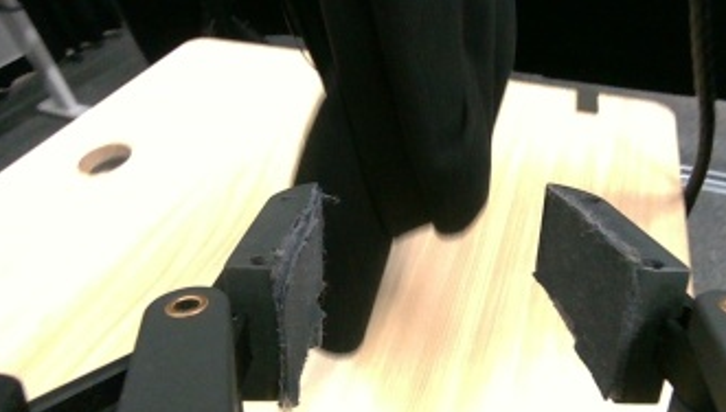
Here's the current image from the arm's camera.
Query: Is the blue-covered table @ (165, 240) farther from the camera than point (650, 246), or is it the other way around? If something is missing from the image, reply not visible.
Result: not visible
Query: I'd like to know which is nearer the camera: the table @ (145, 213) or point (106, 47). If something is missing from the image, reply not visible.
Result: The table @ (145, 213)
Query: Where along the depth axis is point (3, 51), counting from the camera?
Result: 180.5 cm
